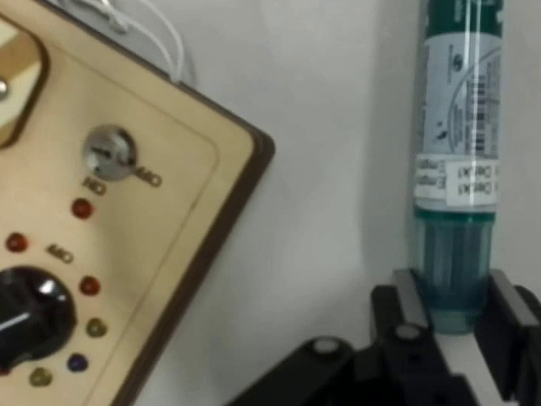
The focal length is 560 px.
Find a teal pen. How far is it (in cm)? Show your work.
Location: (456, 156)
Edge pixels: (416, 150), (498, 152)
Size in the image = sqrt((498 - 416)**2 + (152 - 150)**2) = 82 px
True size ~ 2.2 cm
Distance = focal length * true size / size in the image = 560 * 2.2 / 82 = 15.0 cm
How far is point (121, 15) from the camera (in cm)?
17.7
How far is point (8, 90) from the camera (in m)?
0.153
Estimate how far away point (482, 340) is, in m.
0.155
